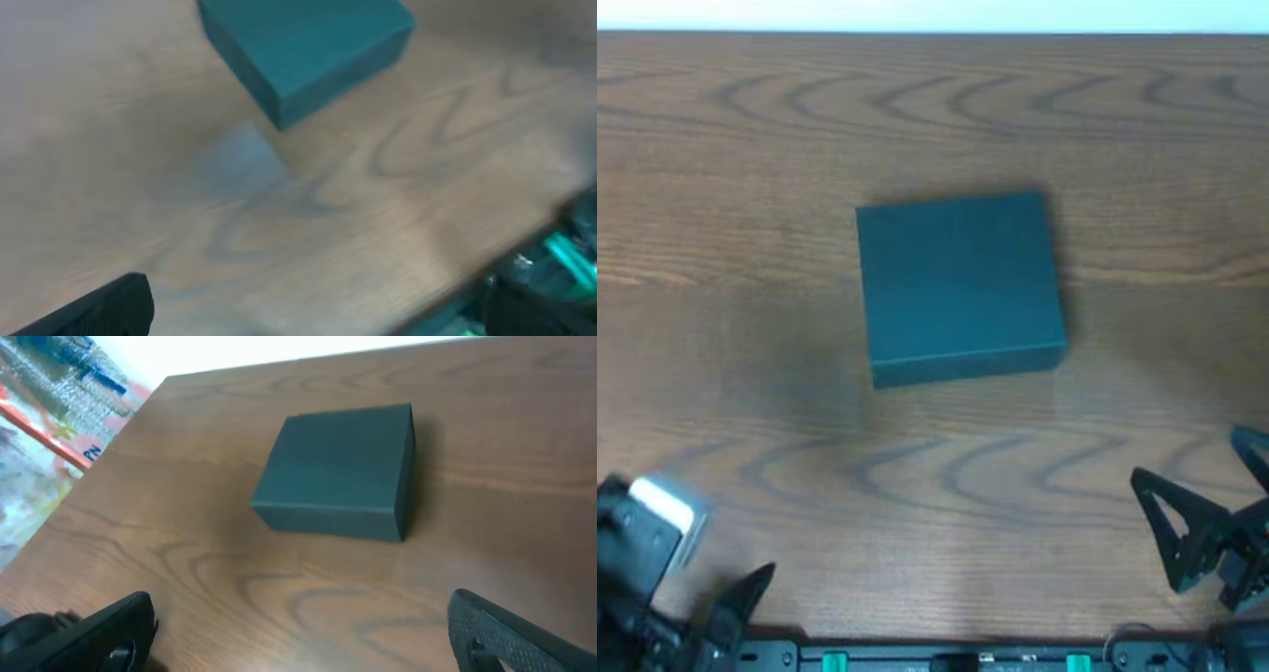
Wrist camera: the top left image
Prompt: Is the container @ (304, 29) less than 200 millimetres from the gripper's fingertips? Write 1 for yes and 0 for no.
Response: 0

